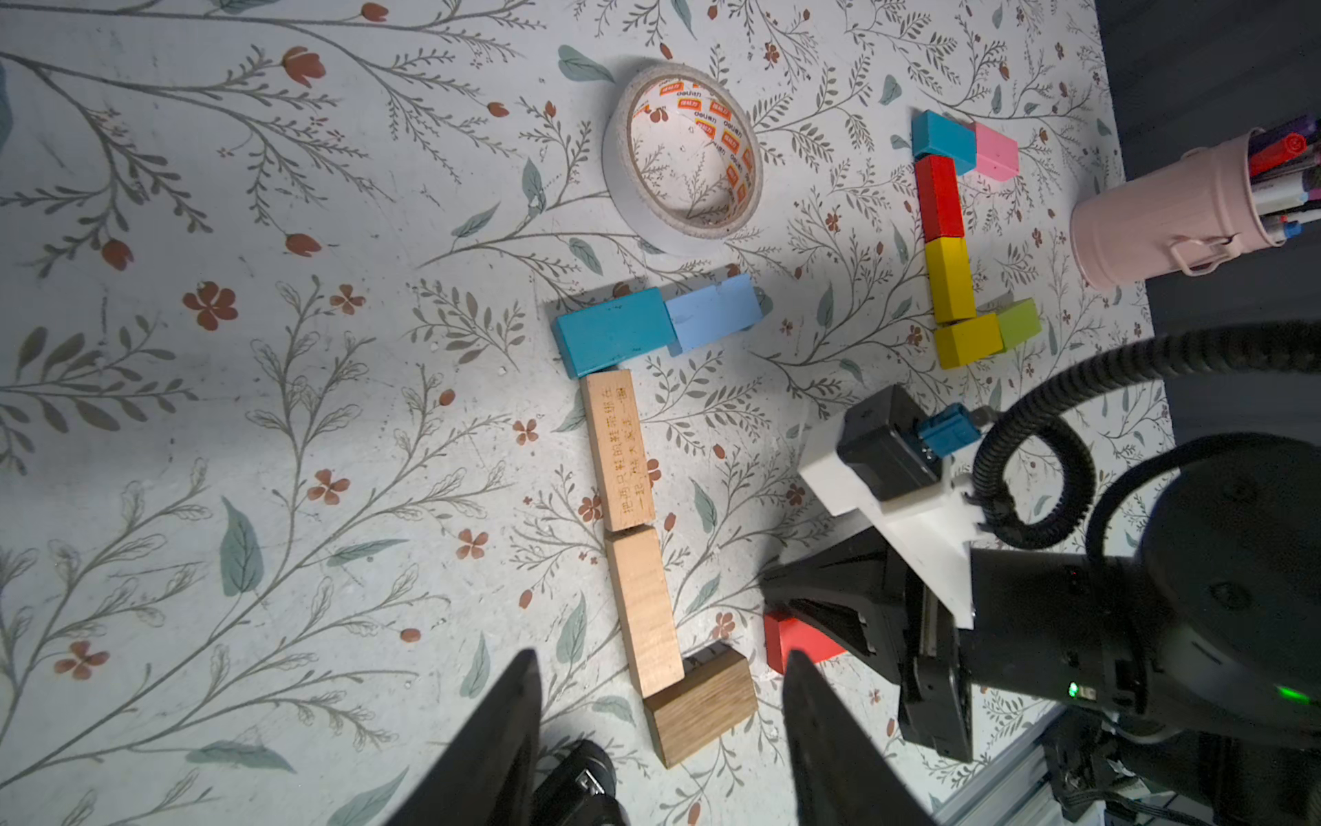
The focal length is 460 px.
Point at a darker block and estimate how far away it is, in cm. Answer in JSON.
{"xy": [704, 704], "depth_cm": 24.0}
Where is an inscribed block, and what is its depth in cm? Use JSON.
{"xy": [618, 450], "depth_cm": 23.3}
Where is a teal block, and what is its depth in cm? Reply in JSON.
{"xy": [614, 336], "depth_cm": 23.5}
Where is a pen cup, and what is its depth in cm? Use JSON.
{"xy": [1157, 215], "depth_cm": 40.4}
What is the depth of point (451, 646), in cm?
20.7
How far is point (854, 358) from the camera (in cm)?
32.5
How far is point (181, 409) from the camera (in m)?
0.173
